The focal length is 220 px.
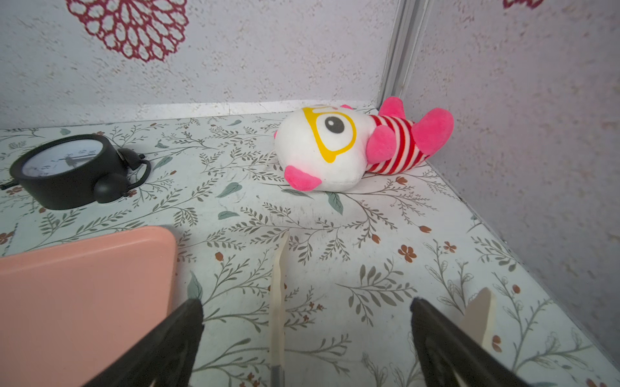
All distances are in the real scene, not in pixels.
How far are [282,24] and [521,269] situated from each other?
17.95 inches

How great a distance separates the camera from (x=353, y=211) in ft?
0.812

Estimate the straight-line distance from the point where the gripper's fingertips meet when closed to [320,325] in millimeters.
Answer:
87

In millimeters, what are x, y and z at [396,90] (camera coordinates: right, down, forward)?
(183, -190, 448)

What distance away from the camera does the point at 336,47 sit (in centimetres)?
41.7

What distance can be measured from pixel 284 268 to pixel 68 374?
0.150m

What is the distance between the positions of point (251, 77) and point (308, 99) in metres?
0.124

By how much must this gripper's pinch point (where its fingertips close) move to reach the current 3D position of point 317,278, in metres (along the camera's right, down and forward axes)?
(0.009, 0.024, 0.097)

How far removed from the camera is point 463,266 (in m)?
0.203

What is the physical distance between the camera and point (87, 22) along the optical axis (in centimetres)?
33.5

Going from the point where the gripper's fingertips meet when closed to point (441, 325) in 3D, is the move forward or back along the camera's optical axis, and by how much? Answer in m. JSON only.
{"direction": "back", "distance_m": 0.019}

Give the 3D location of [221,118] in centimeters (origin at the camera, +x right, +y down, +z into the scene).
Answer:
(-15.9, -11.9, 39.7)

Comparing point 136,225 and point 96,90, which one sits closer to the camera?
point 136,225

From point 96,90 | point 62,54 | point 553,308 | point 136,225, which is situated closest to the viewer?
point 553,308

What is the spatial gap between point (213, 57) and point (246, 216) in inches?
12.32

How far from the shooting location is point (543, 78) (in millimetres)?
227

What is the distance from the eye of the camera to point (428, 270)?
0.199 metres

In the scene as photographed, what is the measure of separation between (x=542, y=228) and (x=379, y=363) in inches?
9.47

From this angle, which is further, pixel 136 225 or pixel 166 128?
pixel 166 128

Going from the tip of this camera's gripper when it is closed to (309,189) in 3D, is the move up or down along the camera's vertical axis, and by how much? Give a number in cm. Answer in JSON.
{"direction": "up", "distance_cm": 5.0}

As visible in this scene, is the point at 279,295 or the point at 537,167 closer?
the point at 279,295

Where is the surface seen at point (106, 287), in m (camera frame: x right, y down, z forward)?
(-0.167, 0.077, 0.179)

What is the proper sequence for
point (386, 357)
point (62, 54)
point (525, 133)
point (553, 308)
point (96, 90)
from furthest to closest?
point (96, 90) → point (62, 54) → point (525, 133) → point (553, 308) → point (386, 357)

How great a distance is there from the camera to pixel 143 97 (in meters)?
0.412

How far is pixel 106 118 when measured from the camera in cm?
41.4

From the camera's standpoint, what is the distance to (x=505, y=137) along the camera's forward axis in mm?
270

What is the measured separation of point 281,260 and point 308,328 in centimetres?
5.6
